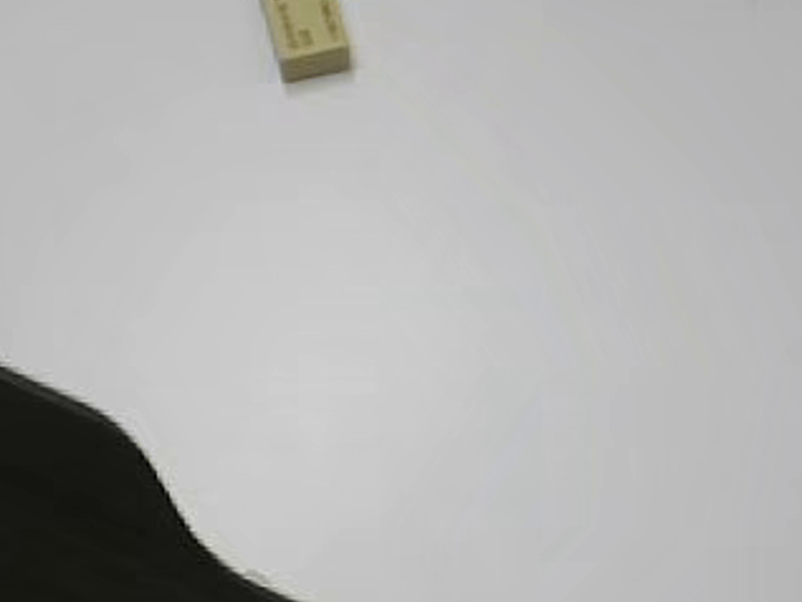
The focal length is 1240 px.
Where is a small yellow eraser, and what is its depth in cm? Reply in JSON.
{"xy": [304, 16], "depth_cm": 35.8}
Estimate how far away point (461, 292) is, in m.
0.346
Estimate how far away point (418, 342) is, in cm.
34.0
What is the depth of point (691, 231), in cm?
35.7
